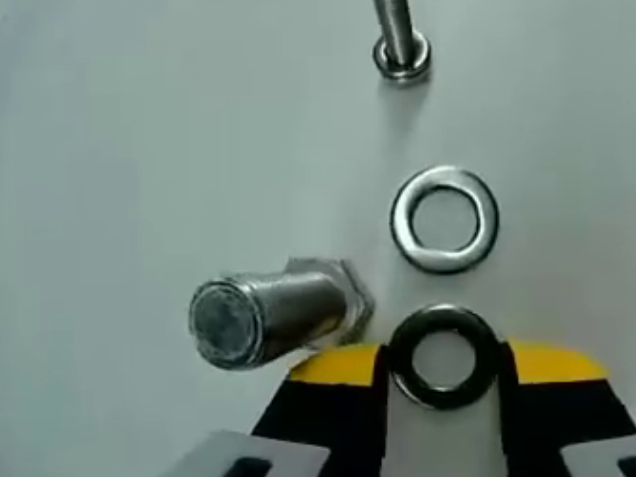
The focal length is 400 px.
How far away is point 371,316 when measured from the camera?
136 mm

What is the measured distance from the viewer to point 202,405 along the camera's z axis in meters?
0.157

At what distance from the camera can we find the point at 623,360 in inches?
4.22

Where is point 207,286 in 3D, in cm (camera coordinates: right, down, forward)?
(-2.3, 1.0, 8.0)

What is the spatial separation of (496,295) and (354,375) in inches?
2.34

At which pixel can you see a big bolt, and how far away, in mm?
(270, 316), 80 mm

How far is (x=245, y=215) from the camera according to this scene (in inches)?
6.06

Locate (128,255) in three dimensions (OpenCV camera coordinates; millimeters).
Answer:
(-90, 11, 173)

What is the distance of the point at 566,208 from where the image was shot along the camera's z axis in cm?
11.7

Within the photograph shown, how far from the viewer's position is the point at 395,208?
0.134 meters

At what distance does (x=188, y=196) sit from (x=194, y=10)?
9.6cm

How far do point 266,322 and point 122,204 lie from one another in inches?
5.23

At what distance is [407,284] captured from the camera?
133 mm

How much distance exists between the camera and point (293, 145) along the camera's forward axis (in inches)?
5.91

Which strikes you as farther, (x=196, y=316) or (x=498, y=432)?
(x=498, y=432)

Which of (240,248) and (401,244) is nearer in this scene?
(401,244)

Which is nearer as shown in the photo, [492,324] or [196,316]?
[196,316]

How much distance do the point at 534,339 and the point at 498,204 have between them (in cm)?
4.9
